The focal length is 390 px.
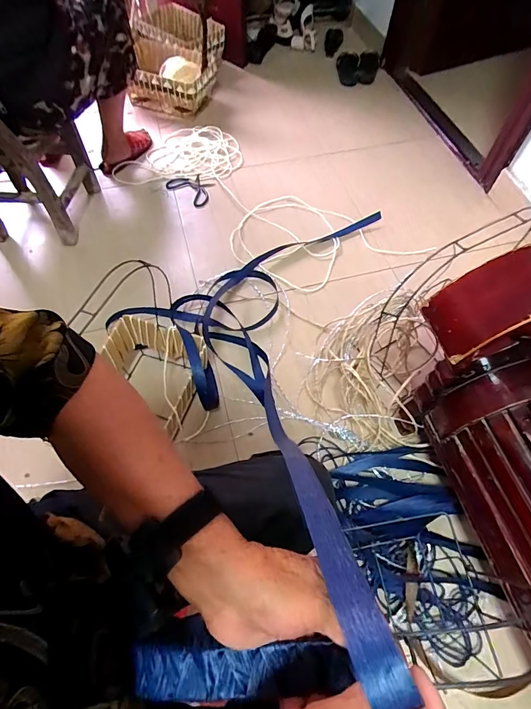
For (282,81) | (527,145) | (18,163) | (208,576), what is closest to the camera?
(208,576)

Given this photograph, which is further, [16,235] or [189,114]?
[189,114]

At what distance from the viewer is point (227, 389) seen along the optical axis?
101.0 centimetres

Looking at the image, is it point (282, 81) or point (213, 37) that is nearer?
point (213, 37)

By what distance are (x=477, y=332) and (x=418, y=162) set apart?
47.81 inches

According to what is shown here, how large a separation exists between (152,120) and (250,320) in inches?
42.51

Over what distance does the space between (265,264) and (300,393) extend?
44.1cm

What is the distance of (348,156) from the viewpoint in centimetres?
150.2

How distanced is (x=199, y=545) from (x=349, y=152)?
1.582 meters

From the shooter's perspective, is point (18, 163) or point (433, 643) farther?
point (18, 163)

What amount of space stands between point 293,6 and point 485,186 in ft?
4.248

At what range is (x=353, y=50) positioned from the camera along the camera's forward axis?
6.364ft

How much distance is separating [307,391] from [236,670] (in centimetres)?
72.9

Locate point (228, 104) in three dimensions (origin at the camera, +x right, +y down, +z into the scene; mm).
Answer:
(-148, -1002, 1555)

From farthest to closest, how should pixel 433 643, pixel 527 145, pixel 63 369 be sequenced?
pixel 527 145 > pixel 433 643 > pixel 63 369

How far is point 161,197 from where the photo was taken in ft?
4.739

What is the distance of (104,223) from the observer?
1498 millimetres

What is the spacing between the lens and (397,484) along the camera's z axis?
0.869 metres

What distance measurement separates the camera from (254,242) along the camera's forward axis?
1264mm

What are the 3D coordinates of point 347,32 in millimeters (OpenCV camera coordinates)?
(408, -1599, 1922)

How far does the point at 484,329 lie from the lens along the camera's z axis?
525 millimetres

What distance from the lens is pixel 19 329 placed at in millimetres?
281

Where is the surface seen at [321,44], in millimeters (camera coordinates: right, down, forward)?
(280, -1550, 1938)
